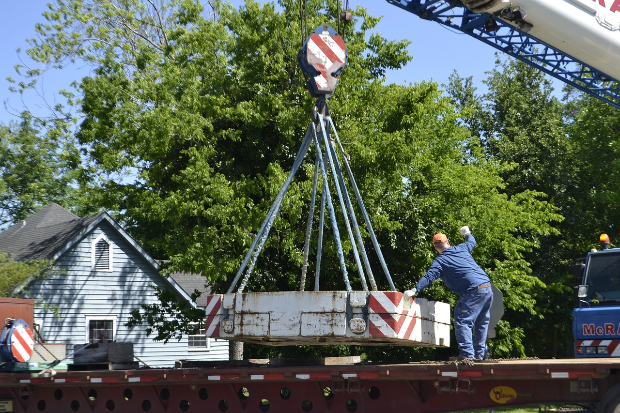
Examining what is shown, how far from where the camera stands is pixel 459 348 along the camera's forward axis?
7.40 meters

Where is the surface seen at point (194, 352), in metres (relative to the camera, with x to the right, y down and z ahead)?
(-4.42, 5.60, 24.38)

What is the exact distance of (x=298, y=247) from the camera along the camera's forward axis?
15484mm

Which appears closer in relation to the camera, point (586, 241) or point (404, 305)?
point (404, 305)

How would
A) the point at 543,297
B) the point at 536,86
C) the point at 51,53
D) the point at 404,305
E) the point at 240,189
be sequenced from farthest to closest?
the point at 536,86, the point at 543,297, the point at 51,53, the point at 240,189, the point at 404,305

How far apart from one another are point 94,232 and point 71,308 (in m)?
2.59

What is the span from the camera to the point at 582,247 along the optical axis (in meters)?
25.8

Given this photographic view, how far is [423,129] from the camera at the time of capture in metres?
16.6

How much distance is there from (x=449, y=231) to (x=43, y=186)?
27.9 m

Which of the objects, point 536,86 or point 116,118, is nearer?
point 116,118

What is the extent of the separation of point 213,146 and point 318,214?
3203mm

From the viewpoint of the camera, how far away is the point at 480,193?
59.7ft

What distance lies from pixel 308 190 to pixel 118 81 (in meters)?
5.89

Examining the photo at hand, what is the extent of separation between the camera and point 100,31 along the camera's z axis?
18016 millimetres

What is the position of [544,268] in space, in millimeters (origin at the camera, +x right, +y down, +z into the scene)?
(9343, 2493, 25328)

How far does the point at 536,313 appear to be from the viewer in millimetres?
21031

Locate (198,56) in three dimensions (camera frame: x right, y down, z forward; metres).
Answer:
(-2.98, -4.01, 16.97)

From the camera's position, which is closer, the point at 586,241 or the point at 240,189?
the point at 240,189

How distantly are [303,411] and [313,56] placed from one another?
4.62 m

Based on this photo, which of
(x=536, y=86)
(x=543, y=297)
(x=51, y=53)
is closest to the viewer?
(x=51, y=53)

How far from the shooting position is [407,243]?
1738 cm

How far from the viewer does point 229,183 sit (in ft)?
50.0

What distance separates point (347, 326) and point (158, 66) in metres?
11.9
